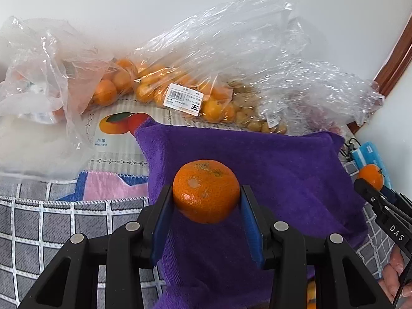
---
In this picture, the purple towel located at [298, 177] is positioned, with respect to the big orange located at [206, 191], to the right.
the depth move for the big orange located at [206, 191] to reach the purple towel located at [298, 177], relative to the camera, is farther
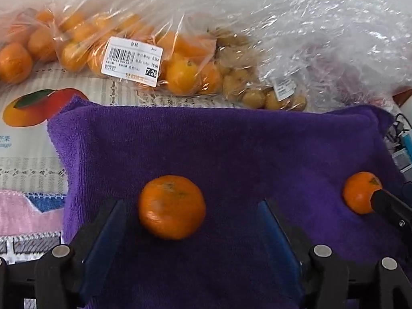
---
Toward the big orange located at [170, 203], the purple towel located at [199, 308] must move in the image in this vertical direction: up.
